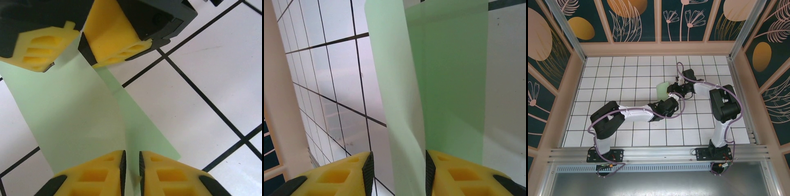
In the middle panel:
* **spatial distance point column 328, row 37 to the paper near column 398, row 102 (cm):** 17
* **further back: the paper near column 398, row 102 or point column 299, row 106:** point column 299, row 106
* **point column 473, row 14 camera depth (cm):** 9
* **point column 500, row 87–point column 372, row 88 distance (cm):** 13
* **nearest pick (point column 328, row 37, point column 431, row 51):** point column 431, row 51
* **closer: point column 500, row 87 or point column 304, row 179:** point column 304, row 179
